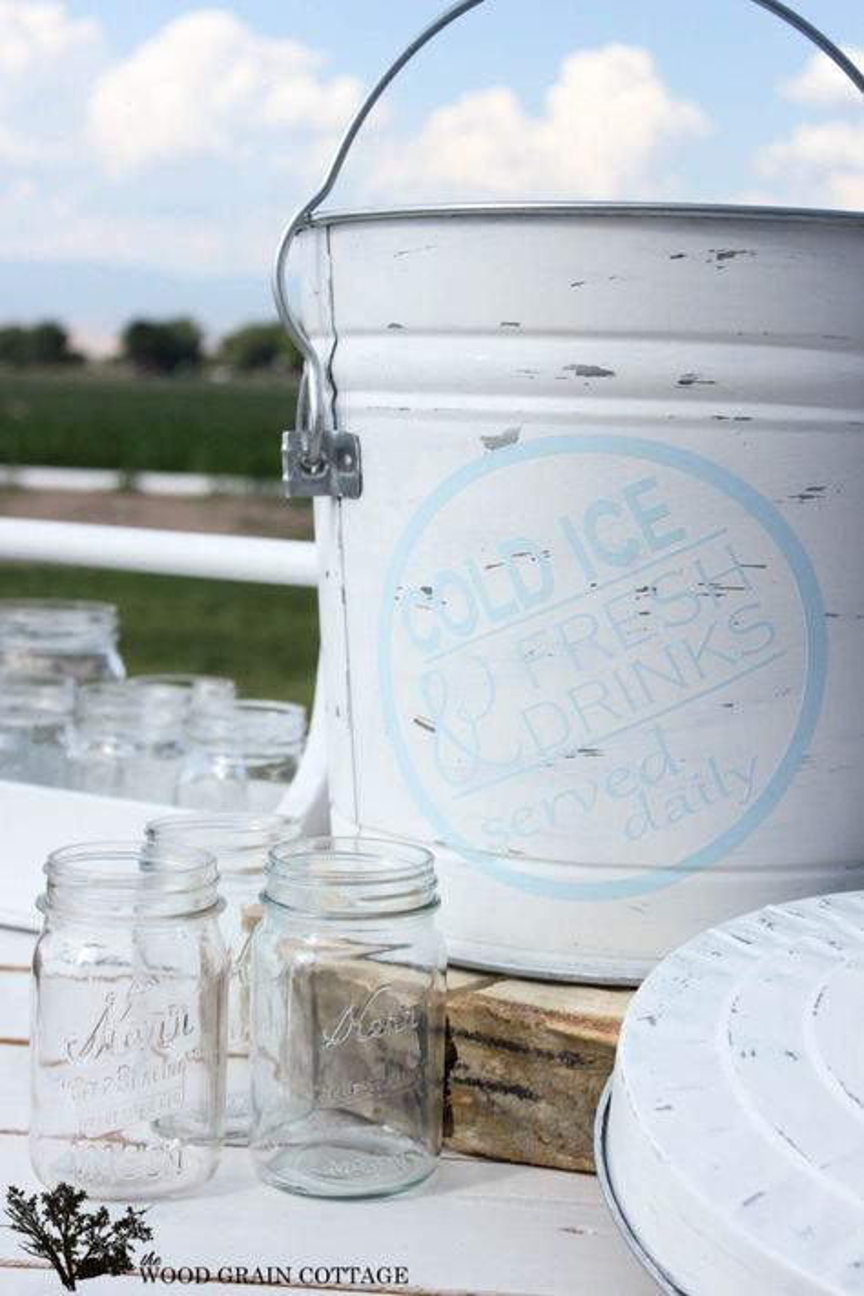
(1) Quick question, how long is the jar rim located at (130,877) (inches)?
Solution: 2.5
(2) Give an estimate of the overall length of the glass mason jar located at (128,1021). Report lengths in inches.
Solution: 5.1
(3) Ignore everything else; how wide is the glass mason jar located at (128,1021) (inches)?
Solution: 2.7
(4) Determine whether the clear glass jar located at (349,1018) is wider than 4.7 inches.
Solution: no
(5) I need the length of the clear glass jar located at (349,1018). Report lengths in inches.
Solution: 5.3
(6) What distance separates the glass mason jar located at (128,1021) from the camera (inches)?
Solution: 38.9
